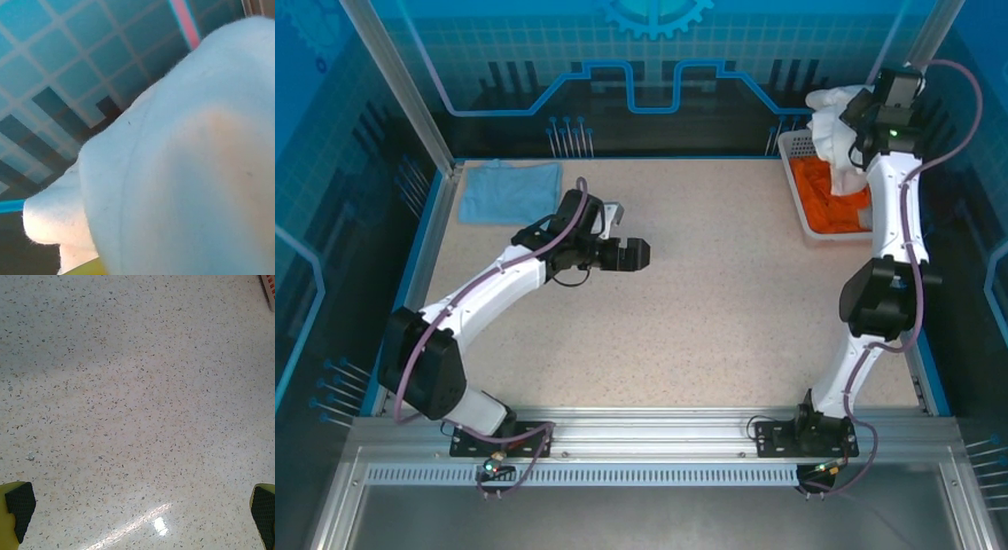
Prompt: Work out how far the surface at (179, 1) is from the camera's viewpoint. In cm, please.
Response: About 28.1 cm.

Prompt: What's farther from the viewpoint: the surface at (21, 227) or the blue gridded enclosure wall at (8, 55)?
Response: The surface at (21, 227).

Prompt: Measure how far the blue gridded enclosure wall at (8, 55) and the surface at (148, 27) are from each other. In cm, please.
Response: About 12.3 cm.

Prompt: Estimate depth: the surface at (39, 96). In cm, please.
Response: About 29.1 cm.

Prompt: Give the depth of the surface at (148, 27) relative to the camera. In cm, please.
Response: About 28.8 cm.

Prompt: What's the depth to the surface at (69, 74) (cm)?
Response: About 28.9 cm.

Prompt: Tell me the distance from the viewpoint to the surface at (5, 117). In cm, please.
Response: About 29.1 cm.

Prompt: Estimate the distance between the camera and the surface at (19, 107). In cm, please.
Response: About 29.1 cm.

